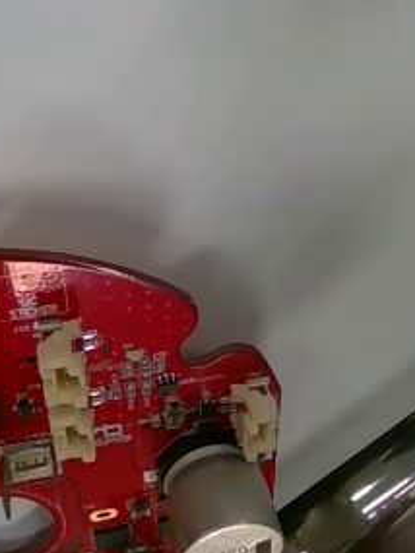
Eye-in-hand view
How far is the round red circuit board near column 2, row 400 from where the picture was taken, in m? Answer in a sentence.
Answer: Relative to the camera, the round red circuit board near column 2, row 400 sits at a depth of 0.106 meters.
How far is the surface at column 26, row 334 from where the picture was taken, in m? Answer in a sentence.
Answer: Relative to the camera, the surface at column 26, row 334 sits at a depth of 0.100 meters.
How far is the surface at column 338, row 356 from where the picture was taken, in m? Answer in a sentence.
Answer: Relative to the camera, the surface at column 338, row 356 sits at a depth of 0.131 meters.
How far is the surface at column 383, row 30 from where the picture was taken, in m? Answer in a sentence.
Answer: Relative to the camera, the surface at column 383, row 30 sits at a depth of 0.106 meters.
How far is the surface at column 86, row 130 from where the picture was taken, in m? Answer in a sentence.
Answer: Relative to the camera, the surface at column 86, row 130 sits at a depth of 0.104 meters.
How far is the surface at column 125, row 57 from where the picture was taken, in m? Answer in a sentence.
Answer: Relative to the camera, the surface at column 125, row 57 sits at a depth of 0.100 meters.
